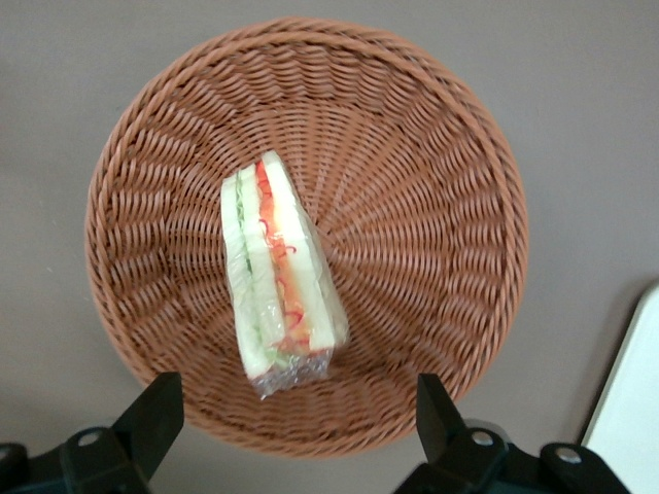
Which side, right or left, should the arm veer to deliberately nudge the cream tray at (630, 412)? right
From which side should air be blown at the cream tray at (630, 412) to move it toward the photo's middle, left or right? right
